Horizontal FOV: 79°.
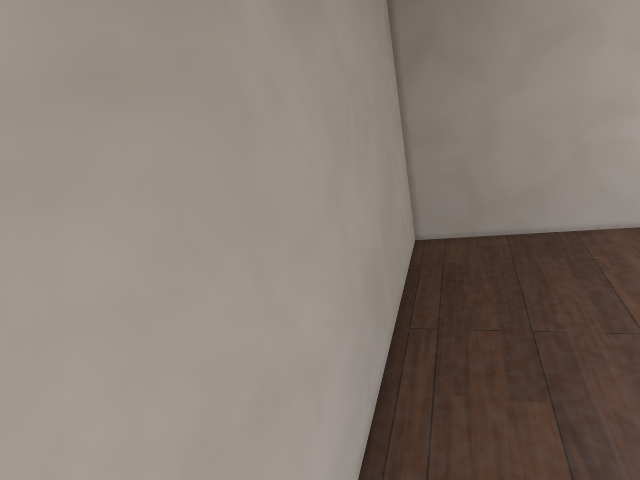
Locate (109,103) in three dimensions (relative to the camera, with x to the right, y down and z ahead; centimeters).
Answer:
(-21.8, -14.1, 39.8)

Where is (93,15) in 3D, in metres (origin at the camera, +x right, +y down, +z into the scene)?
(-0.227, -0.225, 0.387)

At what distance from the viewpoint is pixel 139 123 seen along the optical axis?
43.4 centimetres

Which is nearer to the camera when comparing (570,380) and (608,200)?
(570,380)

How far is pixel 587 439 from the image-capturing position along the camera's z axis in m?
1.08

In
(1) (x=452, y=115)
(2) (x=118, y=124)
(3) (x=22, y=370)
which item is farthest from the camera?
(1) (x=452, y=115)

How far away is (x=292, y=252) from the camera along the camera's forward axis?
2.584 feet

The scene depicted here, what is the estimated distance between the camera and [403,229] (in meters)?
2.14

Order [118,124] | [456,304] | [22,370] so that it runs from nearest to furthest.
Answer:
[22,370] → [118,124] → [456,304]

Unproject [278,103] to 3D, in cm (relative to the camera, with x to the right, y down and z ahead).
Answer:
(-8.3, -27.2, 76.8)

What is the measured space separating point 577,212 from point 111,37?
246.7 cm

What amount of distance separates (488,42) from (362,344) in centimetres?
173.3

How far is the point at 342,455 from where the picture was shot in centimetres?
99.6

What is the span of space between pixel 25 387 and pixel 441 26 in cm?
231.1

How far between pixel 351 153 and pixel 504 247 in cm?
141.6

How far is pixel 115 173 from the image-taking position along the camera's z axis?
15.76 inches

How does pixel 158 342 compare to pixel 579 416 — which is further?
pixel 579 416

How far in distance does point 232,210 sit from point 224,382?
25.3cm

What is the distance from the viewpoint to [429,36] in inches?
81.77

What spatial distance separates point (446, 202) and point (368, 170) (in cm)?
113.6

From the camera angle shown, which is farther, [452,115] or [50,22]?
[452,115]

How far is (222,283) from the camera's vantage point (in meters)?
0.56

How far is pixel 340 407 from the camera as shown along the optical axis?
1004 mm
